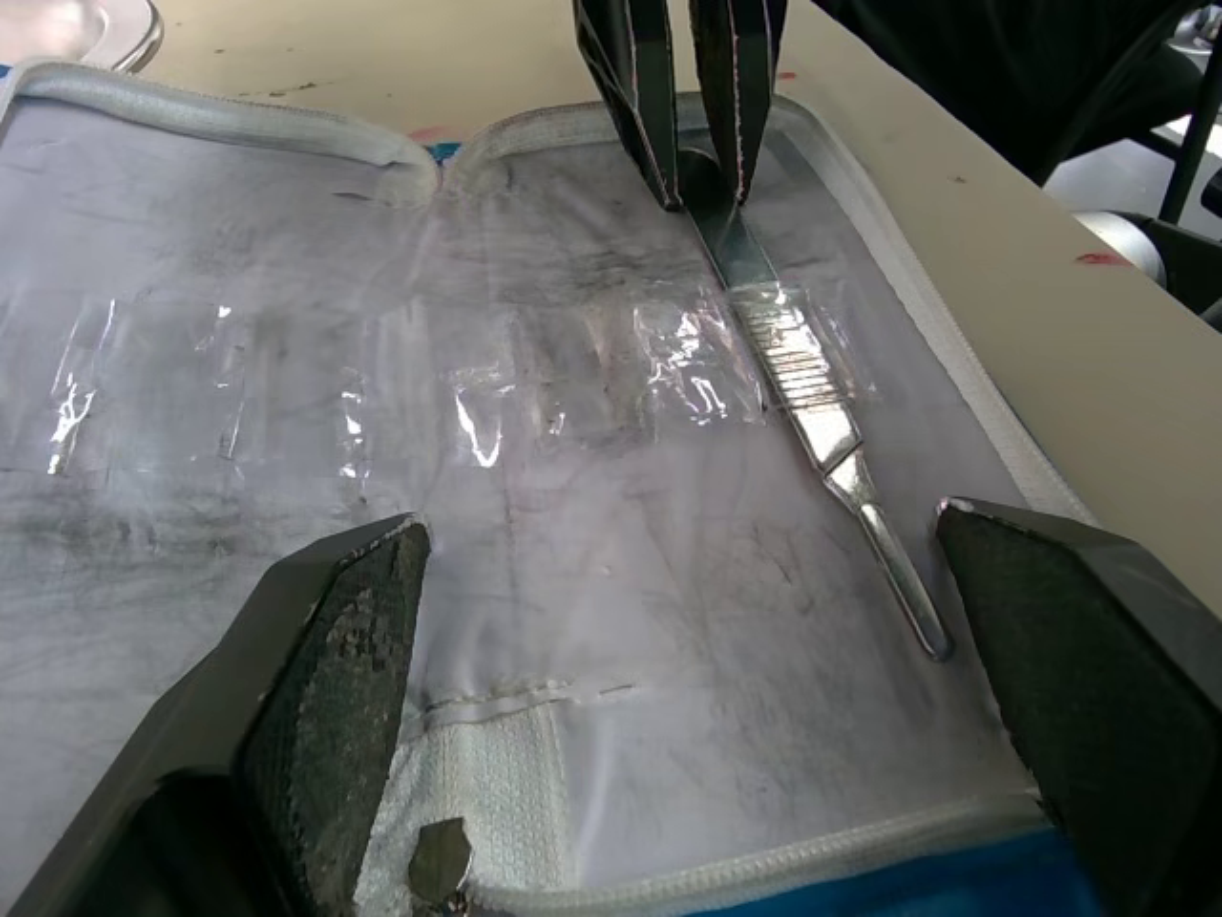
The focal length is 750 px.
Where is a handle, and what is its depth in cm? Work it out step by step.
Position in the image: (905, 581)
Endpoints: (864, 502), (944, 657)
Apparent span = √((944 − 864)² + (657 − 502)²) = 174 px
Real span ≈ 2.3 cm
Depth = focal length × real span ÷ apparent span = 750 × 2.3 ÷ 174 = 9.9 cm
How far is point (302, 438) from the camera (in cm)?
11.4
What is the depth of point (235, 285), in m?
0.137
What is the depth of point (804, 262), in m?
0.142
